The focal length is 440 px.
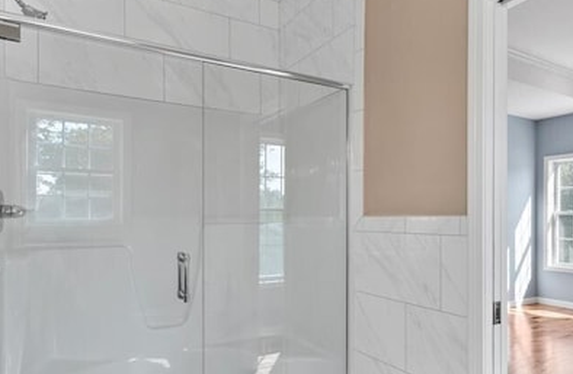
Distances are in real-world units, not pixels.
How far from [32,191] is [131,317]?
784 mm

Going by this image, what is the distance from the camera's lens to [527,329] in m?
4.24

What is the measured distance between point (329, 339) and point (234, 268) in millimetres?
684

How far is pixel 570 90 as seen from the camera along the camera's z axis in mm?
4421

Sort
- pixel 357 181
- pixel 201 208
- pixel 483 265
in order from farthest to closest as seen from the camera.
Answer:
pixel 201 208 > pixel 357 181 > pixel 483 265

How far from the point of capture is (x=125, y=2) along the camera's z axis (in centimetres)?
258

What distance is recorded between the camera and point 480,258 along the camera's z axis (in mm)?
1384

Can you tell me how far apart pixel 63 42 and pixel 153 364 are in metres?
1.69

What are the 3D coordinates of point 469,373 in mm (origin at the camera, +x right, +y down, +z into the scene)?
(624, 636, 1406)

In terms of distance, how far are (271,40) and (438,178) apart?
67.7 inches

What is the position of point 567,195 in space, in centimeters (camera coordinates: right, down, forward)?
(364, 11, 529)

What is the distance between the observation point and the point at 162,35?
2667mm

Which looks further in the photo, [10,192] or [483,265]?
[10,192]

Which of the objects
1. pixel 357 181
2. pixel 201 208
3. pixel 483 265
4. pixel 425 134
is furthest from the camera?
pixel 201 208

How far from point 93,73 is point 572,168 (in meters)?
5.42

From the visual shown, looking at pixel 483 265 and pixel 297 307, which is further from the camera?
pixel 297 307

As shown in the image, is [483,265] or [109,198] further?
[109,198]

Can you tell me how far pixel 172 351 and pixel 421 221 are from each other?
1.55 meters

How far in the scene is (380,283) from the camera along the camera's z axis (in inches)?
73.7

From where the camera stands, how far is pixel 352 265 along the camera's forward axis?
206 centimetres

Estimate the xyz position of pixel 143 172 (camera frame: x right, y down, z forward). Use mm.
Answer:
(-746, -70, 2491)

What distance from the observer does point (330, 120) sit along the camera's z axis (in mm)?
2231

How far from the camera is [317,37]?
250cm
